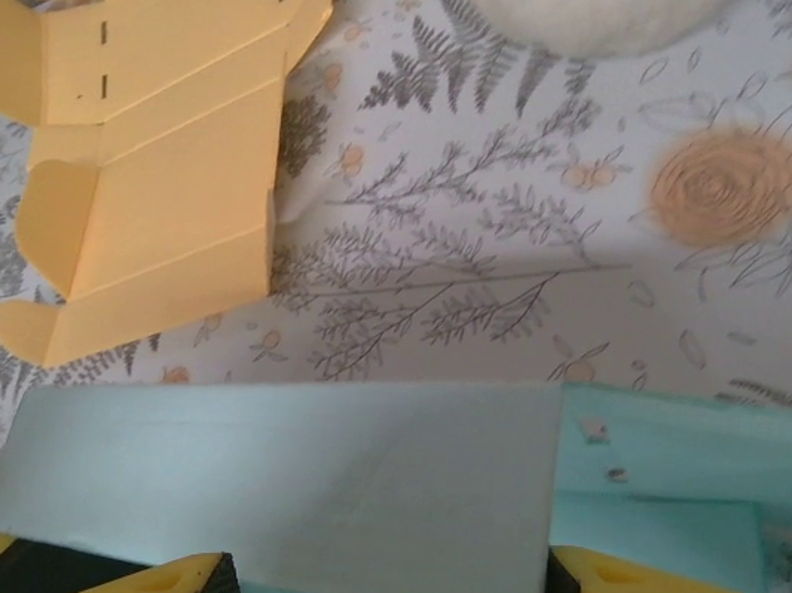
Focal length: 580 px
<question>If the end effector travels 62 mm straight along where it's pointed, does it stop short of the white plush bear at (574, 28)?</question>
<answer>yes</answer>
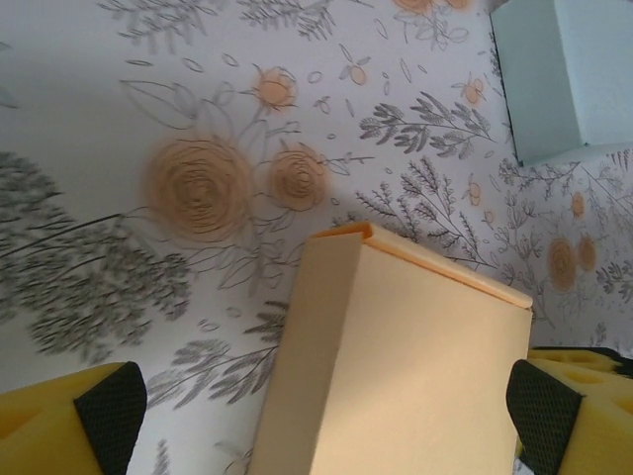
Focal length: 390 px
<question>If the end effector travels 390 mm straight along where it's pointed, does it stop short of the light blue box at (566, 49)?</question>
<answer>no</answer>
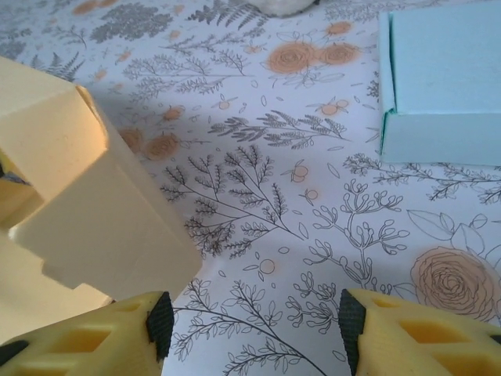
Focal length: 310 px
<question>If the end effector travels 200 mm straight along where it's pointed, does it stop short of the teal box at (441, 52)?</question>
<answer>no</answer>
